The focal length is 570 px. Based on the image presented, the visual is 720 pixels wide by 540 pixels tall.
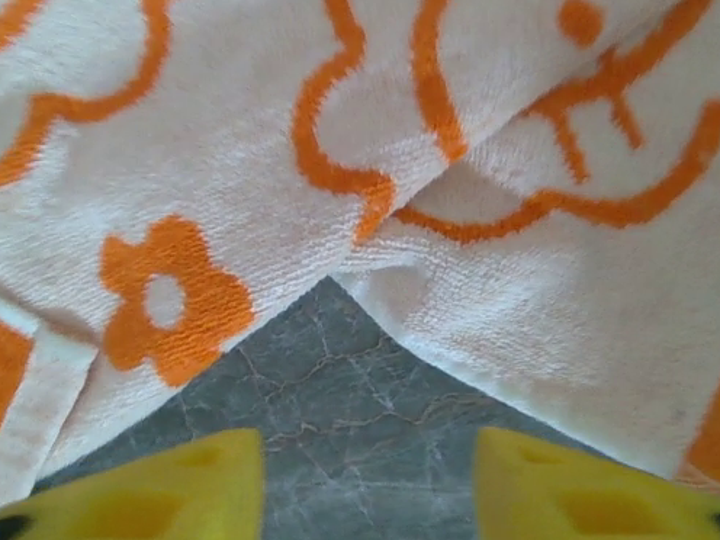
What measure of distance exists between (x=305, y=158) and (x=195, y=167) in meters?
0.030

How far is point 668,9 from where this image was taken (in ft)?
0.443

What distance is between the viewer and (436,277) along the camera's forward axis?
14.4 centimetres

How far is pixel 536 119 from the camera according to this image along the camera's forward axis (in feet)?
0.467

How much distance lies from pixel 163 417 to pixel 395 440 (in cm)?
7.2

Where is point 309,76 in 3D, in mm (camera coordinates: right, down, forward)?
(-13, -49, 140)

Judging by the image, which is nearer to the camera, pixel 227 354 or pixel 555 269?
pixel 555 269

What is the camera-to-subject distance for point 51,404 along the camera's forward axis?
163mm

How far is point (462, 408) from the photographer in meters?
0.159

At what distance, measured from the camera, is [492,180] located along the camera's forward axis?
148mm

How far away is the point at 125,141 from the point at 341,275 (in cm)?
6.8

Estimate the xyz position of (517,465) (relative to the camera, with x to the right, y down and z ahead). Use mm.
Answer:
(21, 26, 77)

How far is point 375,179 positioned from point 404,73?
27 millimetres

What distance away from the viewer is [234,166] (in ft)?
0.471

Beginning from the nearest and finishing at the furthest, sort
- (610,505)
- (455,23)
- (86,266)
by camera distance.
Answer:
(610,505)
(455,23)
(86,266)

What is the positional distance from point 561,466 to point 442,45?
100 millimetres

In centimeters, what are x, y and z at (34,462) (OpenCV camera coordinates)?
(-9.6, 5.7, 17.0)

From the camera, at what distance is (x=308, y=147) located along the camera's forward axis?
0.138 m

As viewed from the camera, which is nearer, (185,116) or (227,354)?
(185,116)

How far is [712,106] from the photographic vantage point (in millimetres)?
137

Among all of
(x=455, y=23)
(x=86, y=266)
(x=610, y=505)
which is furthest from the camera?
(x=86, y=266)

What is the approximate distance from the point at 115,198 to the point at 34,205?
24 mm

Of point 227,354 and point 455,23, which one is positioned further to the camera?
point 227,354
